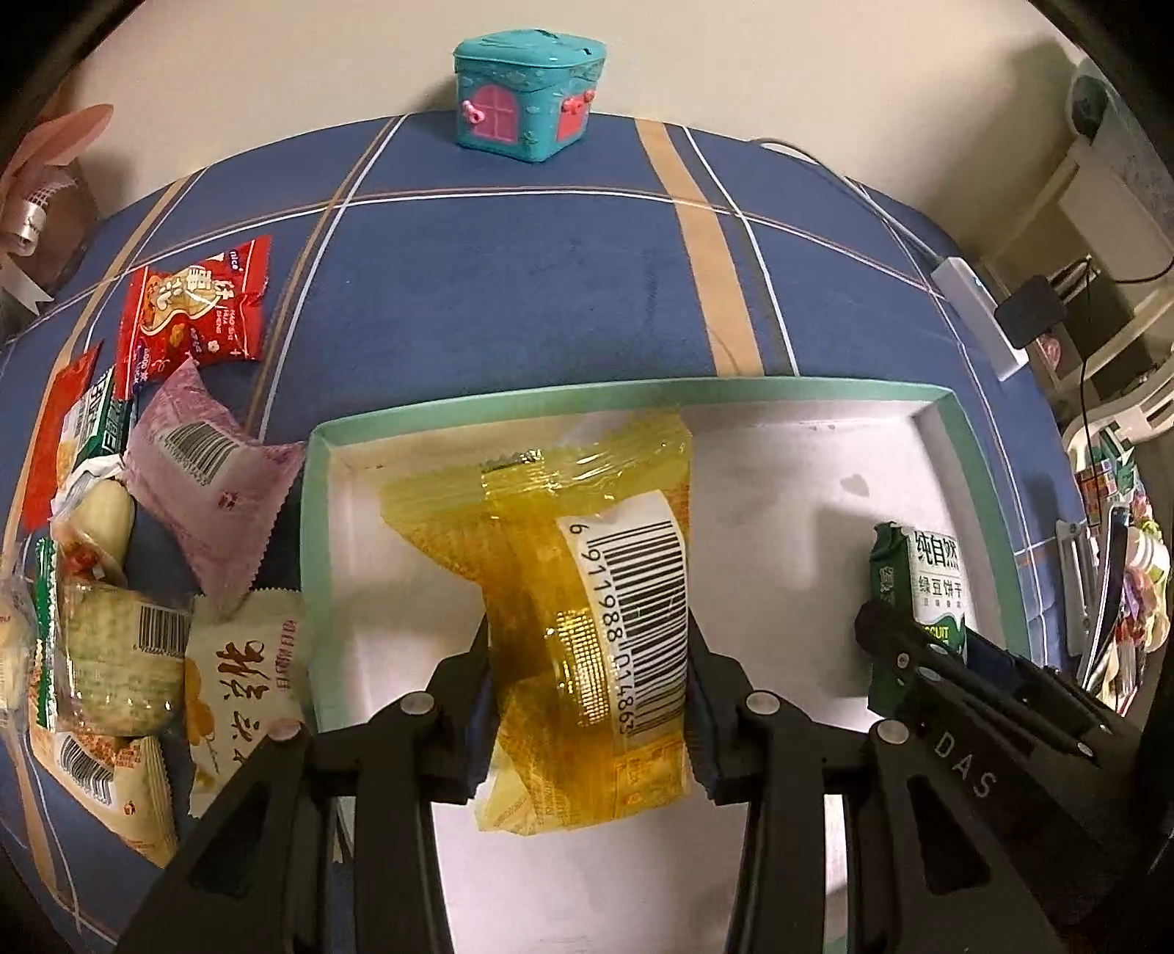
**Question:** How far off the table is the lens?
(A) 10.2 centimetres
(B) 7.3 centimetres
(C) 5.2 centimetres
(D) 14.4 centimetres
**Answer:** (D)

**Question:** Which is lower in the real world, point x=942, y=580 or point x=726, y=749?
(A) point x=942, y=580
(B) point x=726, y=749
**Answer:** (A)

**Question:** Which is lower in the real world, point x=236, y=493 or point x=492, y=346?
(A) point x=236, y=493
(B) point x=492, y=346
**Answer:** (B)

